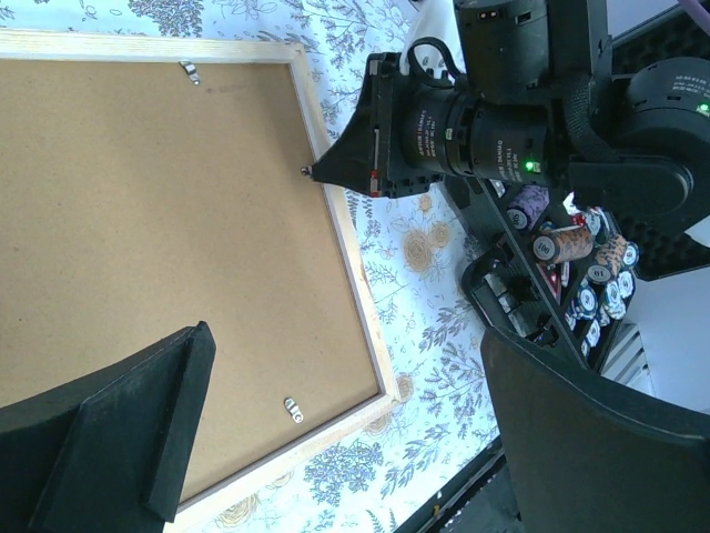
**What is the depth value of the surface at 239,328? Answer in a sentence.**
The surface at 239,328 lies at roughly 37.2 centimeters from the camera.

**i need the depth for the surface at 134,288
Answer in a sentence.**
Seen from the camera, the surface at 134,288 lies at a depth of 32.6 centimeters.

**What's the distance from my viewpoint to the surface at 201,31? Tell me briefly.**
The depth at the surface at 201,31 is 38.4 centimeters.

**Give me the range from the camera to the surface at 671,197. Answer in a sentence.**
The camera sees the surface at 671,197 at a depth of 23.7 centimeters.

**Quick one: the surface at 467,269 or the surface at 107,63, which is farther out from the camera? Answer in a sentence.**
In this photo, of the surface at 107,63 and the surface at 467,269, the more distant one is the surface at 467,269.

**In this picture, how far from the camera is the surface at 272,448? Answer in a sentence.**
Measured from the camera, the surface at 272,448 is 37.7 centimeters away.

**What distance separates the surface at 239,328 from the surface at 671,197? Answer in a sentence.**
The direct distance between the surface at 239,328 and the surface at 671,197 works out to 29.5 centimeters.

